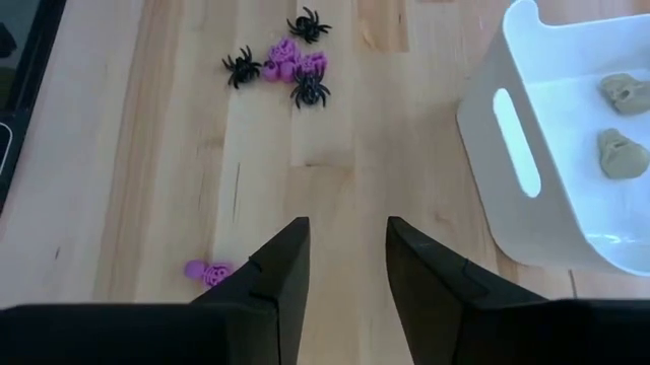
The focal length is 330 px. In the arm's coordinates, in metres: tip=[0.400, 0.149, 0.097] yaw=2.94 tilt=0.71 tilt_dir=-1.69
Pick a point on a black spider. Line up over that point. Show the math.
Black spider: pixel (242, 67)
Going straight down, the gripper lands at: (350, 264)
Gap right in the picture ≈ -0.075 m
Gap up in the picture ≈ 0.139 m
Picture right, in the arm's axes = (cos(yaw), sin(yaw)) = (cos(2.94), sin(2.94)) = (-0.980, 0.200)
Picture up, in the arm's axes = (-sin(yaw), cos(yaw)) = (-0.200, -0.980)
Move = gap right × picture right + gap up × picture up = -0.075 × (-0.980, 0.200) + 0.139 × (-0.200, -0.980) = (0.046, -0.151) m
Goal = tip + move = (0.400, 0.149) + (0.046, -0.151) = (0.446, -0.002) m
Distance to move = √(0.046² + (-0.151)²) = 0.158 m
Lined up already (within 0.02 m)? 0.158 ≥ 0.02, so no
